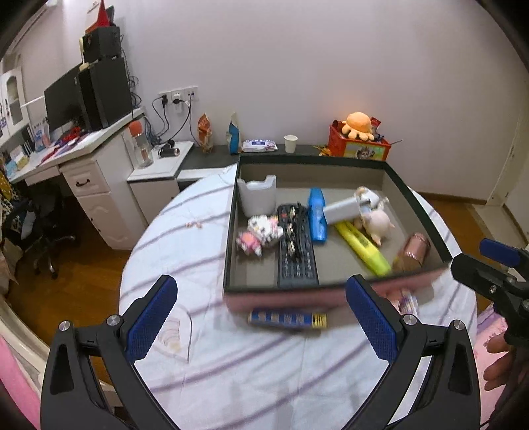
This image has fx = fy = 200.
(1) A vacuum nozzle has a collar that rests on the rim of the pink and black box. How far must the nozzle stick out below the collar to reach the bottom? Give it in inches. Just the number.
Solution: 2.0
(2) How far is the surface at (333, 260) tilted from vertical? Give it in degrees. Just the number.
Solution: 89
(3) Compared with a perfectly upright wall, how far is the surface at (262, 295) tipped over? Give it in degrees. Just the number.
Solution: 9
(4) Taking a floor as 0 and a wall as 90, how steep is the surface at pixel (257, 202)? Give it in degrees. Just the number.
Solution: 71
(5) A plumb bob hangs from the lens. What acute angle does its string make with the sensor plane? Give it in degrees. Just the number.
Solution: 44
